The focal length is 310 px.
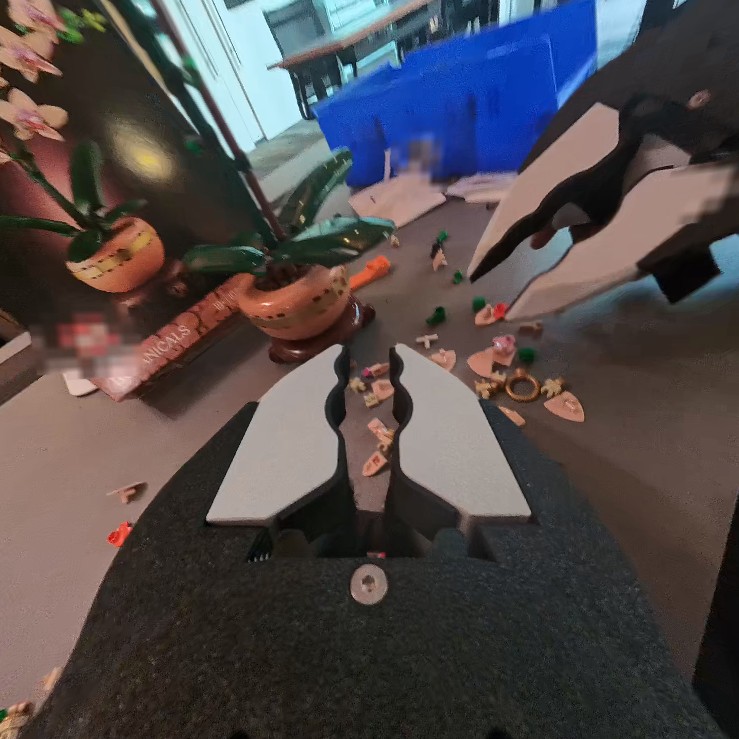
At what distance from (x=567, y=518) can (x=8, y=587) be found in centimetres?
32.7

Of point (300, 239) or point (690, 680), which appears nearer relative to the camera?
point (690, 680)

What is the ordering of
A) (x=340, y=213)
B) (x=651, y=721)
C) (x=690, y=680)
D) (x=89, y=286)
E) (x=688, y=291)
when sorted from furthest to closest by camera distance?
(x=340, y=213) → (x=89, y=286) → (x=688, y=291) → (x=690, y=680) → (x=651, y=721)

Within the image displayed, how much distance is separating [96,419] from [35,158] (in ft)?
0.685

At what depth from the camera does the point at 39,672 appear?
16.3cm

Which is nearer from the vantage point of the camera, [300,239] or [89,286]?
[300,239]

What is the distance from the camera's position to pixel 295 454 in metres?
0.078

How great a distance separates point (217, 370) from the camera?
11.22 inches

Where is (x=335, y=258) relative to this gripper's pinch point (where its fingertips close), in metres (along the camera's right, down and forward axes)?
(-0.016, -0.043, 0.001)

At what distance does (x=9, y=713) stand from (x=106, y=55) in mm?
401

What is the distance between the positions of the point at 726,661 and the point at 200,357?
1.208ft

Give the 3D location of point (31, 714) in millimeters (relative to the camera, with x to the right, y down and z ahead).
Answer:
(-166, 169, 152)

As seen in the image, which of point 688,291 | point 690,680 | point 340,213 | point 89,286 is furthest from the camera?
point 340,213

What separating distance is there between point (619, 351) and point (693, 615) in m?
0.127

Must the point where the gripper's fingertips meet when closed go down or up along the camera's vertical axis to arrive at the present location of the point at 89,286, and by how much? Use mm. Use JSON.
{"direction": "up", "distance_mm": 52}

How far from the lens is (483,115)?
1.052 feet

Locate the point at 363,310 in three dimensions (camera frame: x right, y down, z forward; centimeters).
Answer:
(-0.5, -4.7, 24.9)

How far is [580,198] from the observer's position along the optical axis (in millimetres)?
164

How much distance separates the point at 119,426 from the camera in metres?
0.274

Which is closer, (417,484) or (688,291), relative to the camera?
(417,484)

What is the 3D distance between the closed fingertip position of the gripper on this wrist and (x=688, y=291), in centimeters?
15.5

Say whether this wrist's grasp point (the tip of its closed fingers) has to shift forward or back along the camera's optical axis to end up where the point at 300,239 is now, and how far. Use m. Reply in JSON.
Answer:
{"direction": "forward", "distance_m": 0.020}

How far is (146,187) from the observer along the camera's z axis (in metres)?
0.239

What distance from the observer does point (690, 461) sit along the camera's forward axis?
141 millimetres

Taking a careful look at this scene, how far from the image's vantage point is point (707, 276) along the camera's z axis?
0.466 ft

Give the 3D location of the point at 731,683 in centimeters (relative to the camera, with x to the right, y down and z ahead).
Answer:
(11.8, 10.2, 10.1)
